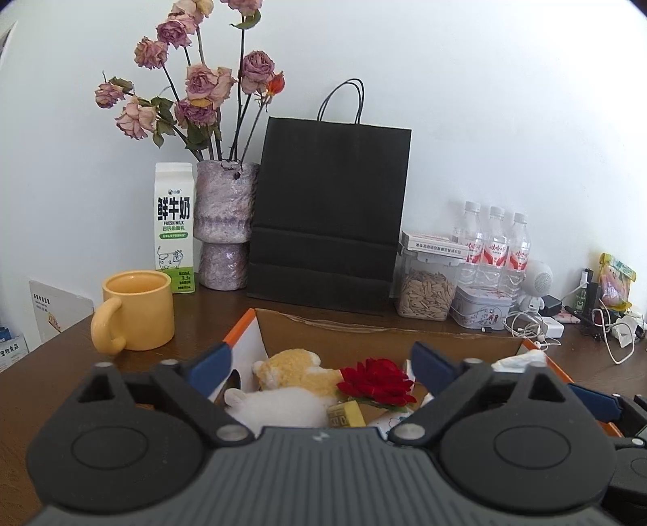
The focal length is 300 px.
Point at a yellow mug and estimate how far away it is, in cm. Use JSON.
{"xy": [136, 310], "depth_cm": 30.0}
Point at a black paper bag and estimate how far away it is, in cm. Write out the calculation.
Pixel: (328, 211)
Edges: (258, 183), (403, 201)
Size in the image = √((403 - 258)² + (201 - 183)²) = 146 px
Physical size ≈ 24.9 cm
Distance from the camera = focal length · physical size / size in the image = 300 · 24.9 / 146 = 51.2 cm
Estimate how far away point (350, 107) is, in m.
0.547
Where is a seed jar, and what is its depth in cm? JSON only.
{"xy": [425, 283], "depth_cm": 50.7}
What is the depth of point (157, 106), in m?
0.441
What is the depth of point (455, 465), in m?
0.045
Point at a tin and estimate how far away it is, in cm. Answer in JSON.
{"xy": [481, 310], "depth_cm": 49.2}
